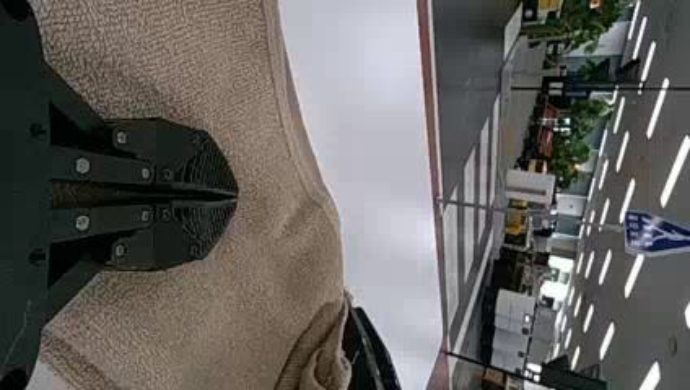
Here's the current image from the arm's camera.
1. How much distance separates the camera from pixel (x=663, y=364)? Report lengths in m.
5.15 m
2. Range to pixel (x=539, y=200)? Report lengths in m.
7.08 m
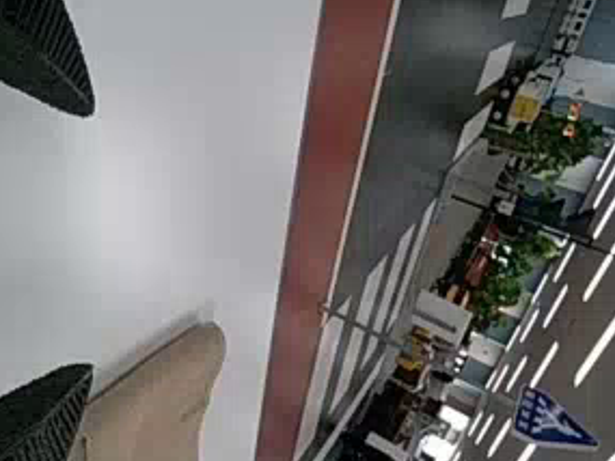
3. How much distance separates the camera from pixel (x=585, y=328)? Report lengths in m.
7.62 m
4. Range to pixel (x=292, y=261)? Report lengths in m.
2.87 m
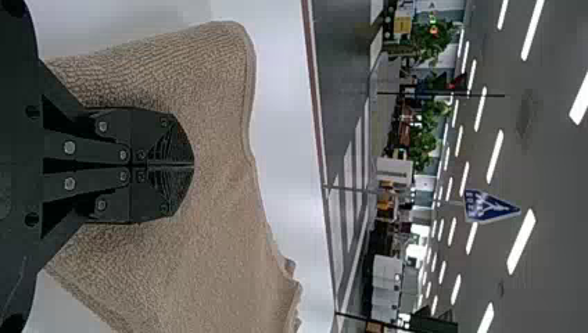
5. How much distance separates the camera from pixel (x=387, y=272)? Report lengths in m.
8.17 m
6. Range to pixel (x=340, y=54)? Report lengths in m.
3.97 m
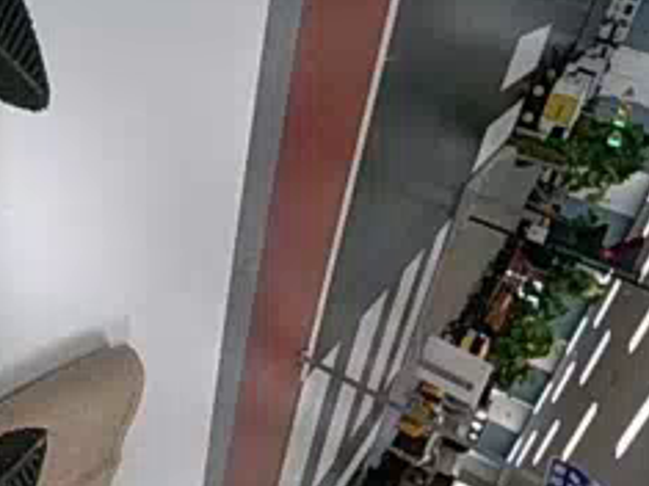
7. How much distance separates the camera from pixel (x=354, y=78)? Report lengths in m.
2.81 m
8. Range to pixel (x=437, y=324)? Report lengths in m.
8.91 m
